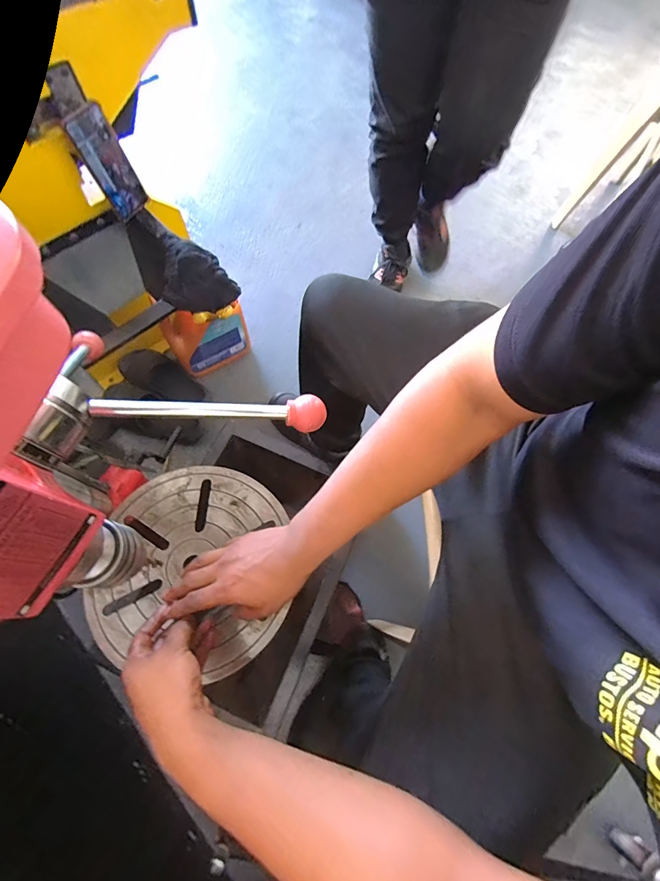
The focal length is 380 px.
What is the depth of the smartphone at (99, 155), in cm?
69.7
